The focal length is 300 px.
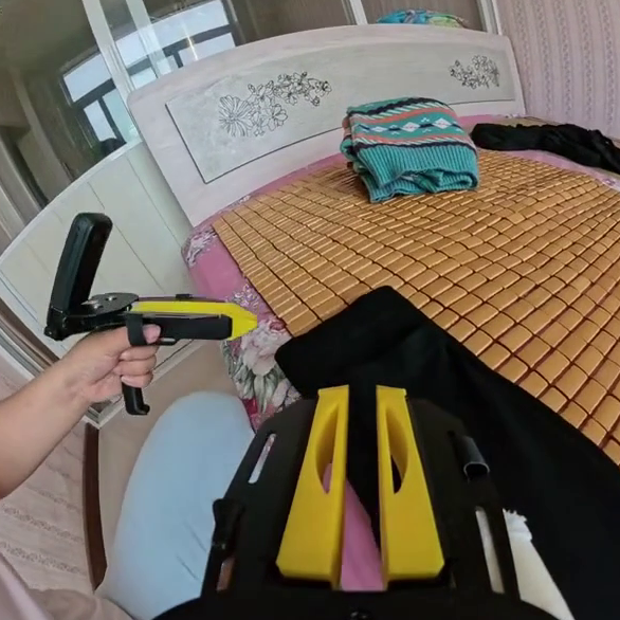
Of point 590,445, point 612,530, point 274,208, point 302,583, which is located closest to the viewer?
point 302,583

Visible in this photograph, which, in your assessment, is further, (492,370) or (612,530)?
(492,370)

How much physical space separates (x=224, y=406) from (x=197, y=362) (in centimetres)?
119.8

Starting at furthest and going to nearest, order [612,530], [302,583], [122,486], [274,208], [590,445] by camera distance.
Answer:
[122,486], [274,208], [590,445], [612,530], [302,583]

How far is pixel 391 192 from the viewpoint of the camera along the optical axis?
65.0cm

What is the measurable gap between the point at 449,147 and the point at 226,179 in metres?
0.80

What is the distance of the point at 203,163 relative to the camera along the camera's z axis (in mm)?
1043

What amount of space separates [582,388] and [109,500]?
65.10 inches

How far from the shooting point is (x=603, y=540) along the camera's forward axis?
0.10m

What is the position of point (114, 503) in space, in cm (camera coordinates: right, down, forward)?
(-93.3, 77.8, 101.0)

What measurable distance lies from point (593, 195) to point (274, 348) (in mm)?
799

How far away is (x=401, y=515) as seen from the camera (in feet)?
0.18

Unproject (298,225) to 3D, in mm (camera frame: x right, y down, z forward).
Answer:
(-29, -195, 695)

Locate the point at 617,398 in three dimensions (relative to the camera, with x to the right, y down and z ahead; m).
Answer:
(0.301, 0.065, 0.181)

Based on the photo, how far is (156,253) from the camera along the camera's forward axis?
49.50 inches

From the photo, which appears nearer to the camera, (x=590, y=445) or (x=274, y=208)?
(x=590, y=445)

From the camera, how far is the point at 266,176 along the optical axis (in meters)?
1.15

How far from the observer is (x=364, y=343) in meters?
0.32

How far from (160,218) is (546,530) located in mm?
1451

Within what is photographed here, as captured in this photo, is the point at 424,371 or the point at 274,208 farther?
the point at 274,208

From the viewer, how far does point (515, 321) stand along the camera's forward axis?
0.962 feet

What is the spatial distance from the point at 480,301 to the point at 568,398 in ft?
0.53

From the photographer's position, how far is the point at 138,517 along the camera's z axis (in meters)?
0.27
